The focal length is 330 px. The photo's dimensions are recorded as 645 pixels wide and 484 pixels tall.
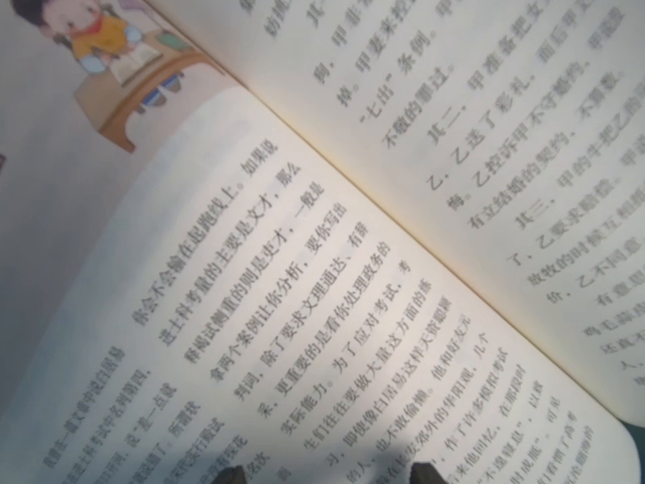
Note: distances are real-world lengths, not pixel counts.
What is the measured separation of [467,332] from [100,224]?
0.360 ft

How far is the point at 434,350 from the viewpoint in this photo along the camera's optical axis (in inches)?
3.90

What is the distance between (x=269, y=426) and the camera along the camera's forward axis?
9.4 cm

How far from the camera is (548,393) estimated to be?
109 mm

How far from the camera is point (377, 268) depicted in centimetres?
9.7

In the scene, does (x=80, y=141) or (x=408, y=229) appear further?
(x=408, y=229)

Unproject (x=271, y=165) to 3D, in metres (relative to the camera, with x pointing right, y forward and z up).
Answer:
(-0.014, 0.092, 0.019)

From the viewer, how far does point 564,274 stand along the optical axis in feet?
0.317

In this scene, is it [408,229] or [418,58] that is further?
[408,229]

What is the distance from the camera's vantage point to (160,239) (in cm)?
8.8

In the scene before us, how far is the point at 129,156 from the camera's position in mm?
86

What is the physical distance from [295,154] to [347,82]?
2.2 cm

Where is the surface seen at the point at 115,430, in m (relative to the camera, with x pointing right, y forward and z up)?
(-0.058, 0.090, -0.050)

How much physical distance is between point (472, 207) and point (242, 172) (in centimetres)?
6.6

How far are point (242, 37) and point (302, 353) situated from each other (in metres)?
0.083

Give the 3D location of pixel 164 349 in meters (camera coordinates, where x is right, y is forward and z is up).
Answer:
(-0.044, 0.090, -0.028)

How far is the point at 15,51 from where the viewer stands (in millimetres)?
83

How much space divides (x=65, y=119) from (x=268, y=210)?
0.173 ft

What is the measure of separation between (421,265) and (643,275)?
2.39 inches

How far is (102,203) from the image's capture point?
0.086 m
